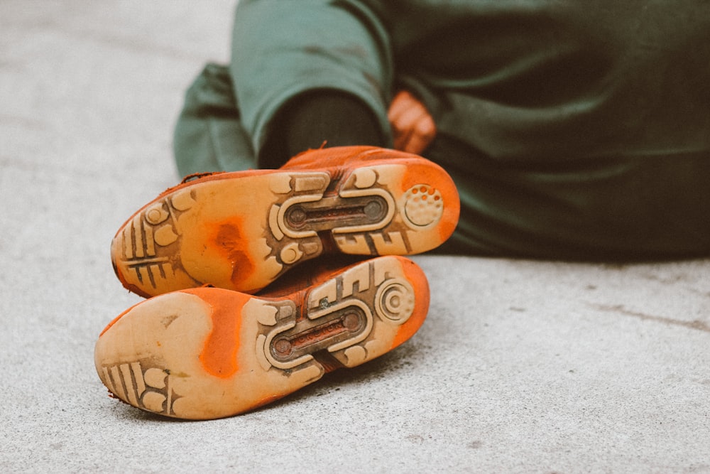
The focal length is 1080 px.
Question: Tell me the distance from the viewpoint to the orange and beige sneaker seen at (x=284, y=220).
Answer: 861 millimeters

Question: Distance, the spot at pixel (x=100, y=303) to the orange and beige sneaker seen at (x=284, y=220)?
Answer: 263 millimeters

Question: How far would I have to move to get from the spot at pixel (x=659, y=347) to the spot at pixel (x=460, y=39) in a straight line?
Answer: 389 millimeters

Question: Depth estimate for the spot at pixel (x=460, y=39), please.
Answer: 1124 millimeters

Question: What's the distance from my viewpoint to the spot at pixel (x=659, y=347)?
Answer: 933 millimeters

